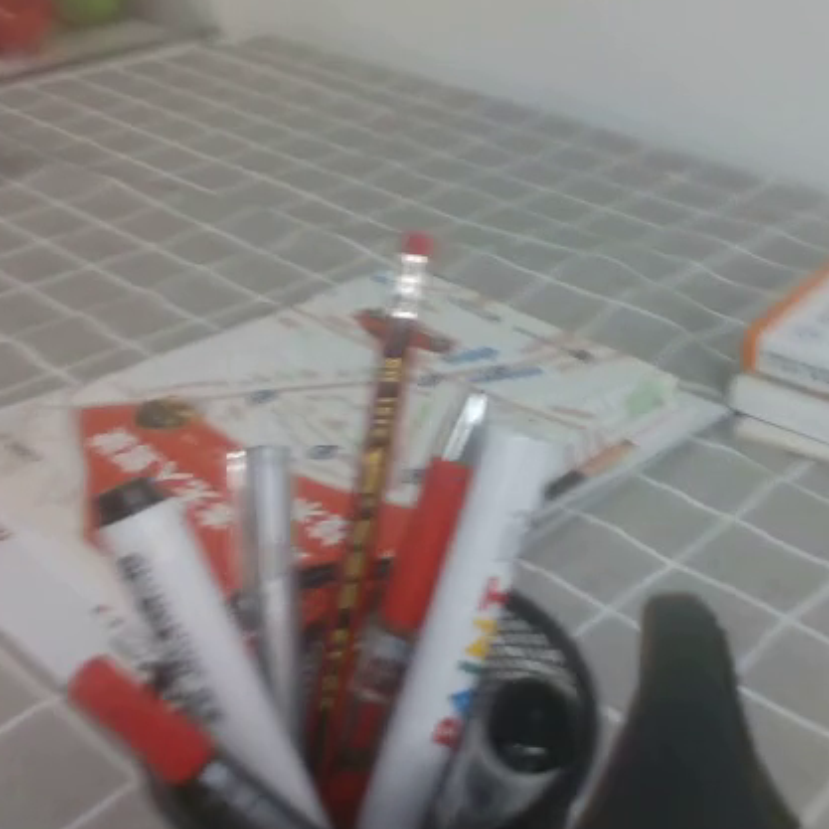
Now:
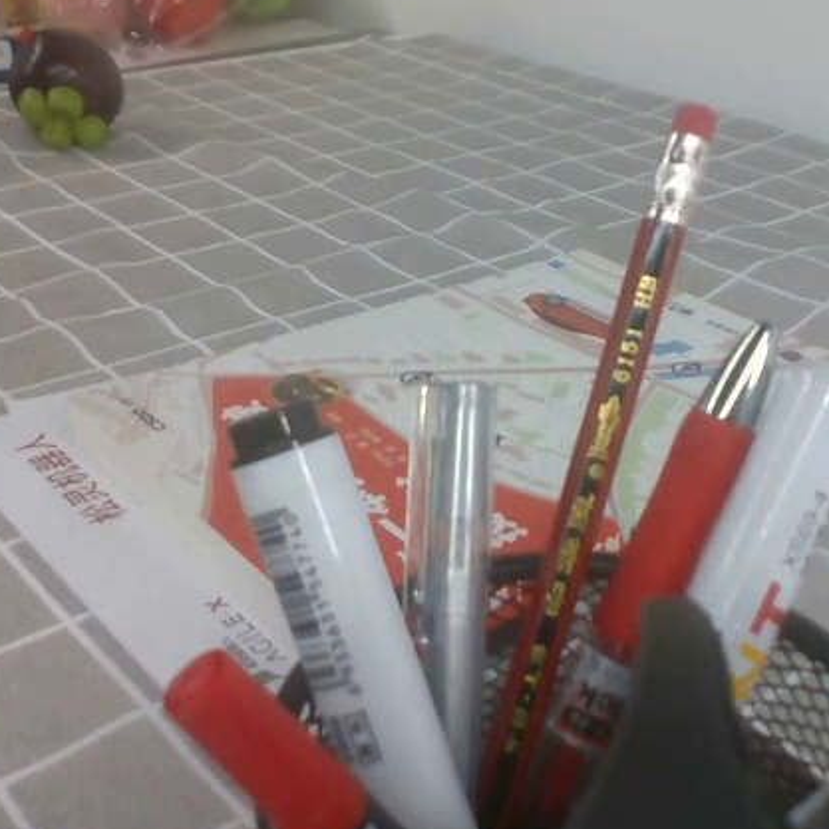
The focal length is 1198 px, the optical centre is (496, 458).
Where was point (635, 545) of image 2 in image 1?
[401, 554]
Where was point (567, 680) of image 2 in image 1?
[361, 653]
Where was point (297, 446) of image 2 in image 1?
[140, 510]
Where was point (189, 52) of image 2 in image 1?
[23, 64]
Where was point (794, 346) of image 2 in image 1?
[584, 347]
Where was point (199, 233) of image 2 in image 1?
[51, 262]
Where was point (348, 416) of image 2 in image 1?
[202, 436]
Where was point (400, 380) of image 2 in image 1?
[246, 400]
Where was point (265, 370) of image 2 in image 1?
[125, 399]
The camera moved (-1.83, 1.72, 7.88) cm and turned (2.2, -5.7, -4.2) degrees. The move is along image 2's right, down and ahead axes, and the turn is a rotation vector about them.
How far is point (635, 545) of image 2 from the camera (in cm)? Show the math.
Match in image 1: (401, 554)
Lens distortion: small
With the camera's turn undone = (401, 554) rotated by (-2.2, 5.7, 4.2) degrees = (512, 597)
Disparity in x = 512 − 635 = -123 px
Pixels from centre = 512 − 496 = 16 px
Depth = (focal length × move right − pixels from centre × move ahead) / disparity = (1198 × (-1.83) − 16 × 7.88) / (-123) = (-2192.34 − 126.08) / (-123) = -2318.42 / (-123) = 18.8 cm
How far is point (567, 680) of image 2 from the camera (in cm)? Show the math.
Match in image 1: (361, 653)
Lens distortion: small
With the camera's turn undone = (361, 653) rotated by (-2.2, 5.7, 4.2) degrees = (465, 693)
Disparity in x = 465 − 567 = -102 px
Pixels from centre = 465 − 496 = -31 px
Depth = (focal length × move right − pixels from centre × move ahead) / disparity = (1198 × (-1.83) − (-31) × 7.88) / (-102) = (-2192.34 − (-244.28)) / (-102) = -1948.06 / (-102) = 19.1 cm
